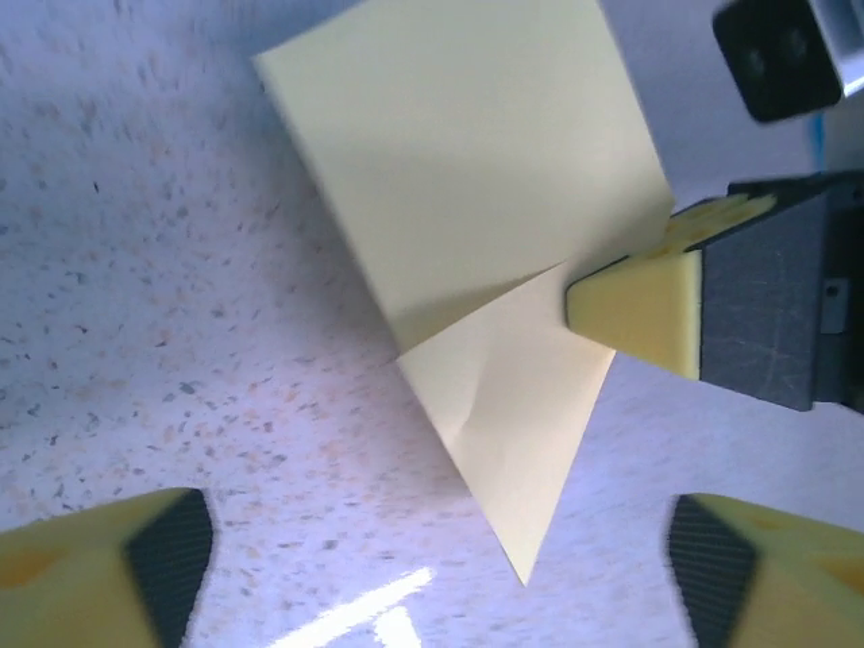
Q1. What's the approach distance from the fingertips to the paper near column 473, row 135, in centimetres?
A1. Something like 8.7 cm.

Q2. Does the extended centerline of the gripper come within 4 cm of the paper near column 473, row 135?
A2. No

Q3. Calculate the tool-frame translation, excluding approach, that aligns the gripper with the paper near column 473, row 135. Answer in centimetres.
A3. The gripper should go 0.9 cm right and 5.3 cm up.

